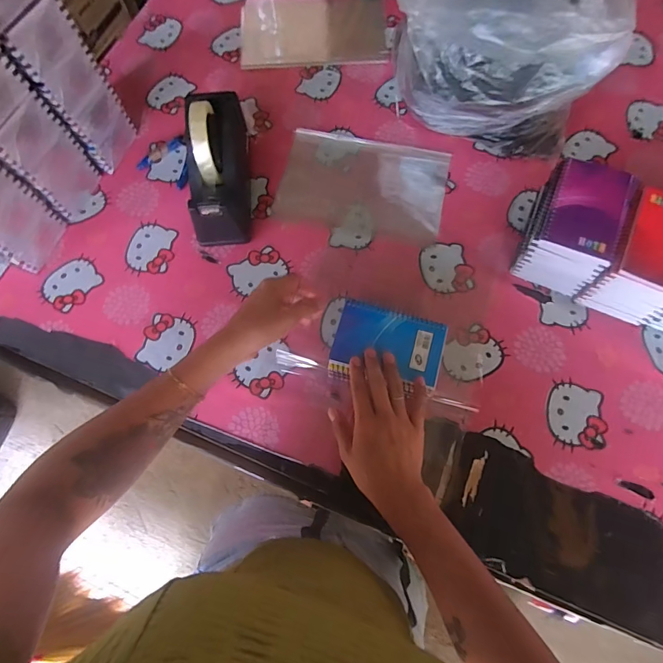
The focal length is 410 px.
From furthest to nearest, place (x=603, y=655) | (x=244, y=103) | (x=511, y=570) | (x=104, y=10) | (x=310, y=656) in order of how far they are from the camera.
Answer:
(x=104, y=10) > (x=603, y=655) > (x=244, y=103) > (x=511, y=570) > (x=310, y=656)

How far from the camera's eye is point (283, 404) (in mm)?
548

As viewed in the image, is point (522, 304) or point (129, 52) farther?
point (129, 52)

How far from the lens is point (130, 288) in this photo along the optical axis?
60.7 centimetres

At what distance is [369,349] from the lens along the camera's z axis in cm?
50.2

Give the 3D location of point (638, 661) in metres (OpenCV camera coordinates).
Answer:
(0.905, 0.974, 1.214)

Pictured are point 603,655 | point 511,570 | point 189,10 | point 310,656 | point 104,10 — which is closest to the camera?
point 310,656

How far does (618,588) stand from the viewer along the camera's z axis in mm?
478

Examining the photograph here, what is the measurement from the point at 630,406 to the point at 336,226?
18.56 inches

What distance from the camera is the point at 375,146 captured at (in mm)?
677

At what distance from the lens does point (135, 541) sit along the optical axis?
133.2 cm

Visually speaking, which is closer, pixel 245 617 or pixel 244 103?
pixel 245 617

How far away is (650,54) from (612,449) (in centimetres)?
70.0

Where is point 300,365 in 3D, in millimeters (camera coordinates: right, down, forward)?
(-43, 46, 566)

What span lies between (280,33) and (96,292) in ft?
2.356

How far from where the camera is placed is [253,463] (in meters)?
0.535

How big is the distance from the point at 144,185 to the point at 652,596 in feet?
2.894

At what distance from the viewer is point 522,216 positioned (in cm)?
62.0

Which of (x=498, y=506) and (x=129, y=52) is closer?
(x=498, y=506)

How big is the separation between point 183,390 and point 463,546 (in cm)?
31.4

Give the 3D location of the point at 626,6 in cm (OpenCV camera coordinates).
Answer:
(32.3, -35.5, 45.0)

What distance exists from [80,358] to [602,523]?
712mm

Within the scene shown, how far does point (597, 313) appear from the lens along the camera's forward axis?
1.872 ft
